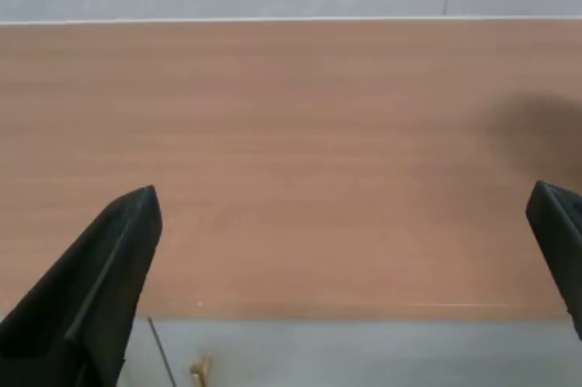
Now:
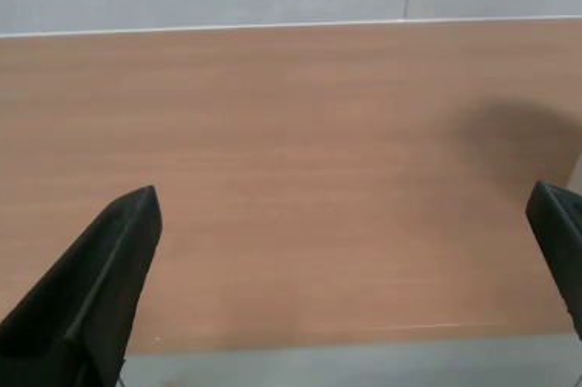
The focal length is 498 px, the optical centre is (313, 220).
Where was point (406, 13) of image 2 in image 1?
[445, 10]
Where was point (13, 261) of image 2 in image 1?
[61, 229]
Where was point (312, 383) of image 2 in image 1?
[337, 359]
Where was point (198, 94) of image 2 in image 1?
[239, 82]
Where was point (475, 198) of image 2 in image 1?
[506, 190]
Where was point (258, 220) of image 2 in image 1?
[292, 202]
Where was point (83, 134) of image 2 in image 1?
[129, 116]
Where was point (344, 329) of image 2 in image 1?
[371, 306]
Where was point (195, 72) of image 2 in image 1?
[236, 62]
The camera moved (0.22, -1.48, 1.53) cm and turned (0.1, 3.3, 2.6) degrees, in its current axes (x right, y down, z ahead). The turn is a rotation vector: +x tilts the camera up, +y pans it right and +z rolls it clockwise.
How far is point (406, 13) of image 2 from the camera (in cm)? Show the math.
Match in image 1: (445, 10)
Lens distortion: small
With the camera's turn undone = (445, 10) rotated by (-0.1, -3.3, -2.6) degrees = (405, 9)
Shift in y = 9 - 13 = -4 px, too small to triangulate
Estimated depth ≈ 81.4 cm
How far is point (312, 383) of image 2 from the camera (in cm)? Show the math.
Match in image 1: (337, 359)
Lens distortion: small
With the camera's turn undone = (337, 359) rotated by (-0.1, -3.3, -2.6) degrees = (315, 359)
Shift in y = 359 - 383 = -24 px
Pixels from centre = 359 - 220 = 139 px
Depth = (focal length × move down - pixels from centre × move ahead) / shift = (498 × (-1.48) - 139 × 1.53) / (-24) = (-737.04 - 212.67) / (-24) = -949.71 / (-24) = 39.6 cm
